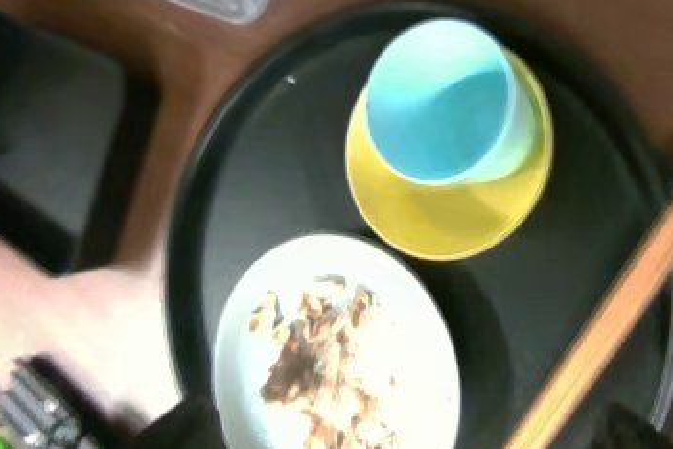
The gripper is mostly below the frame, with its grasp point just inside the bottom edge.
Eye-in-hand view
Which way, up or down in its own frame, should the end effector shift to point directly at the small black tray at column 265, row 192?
down

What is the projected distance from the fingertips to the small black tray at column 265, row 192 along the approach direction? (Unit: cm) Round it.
34

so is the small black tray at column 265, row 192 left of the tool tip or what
Yes.

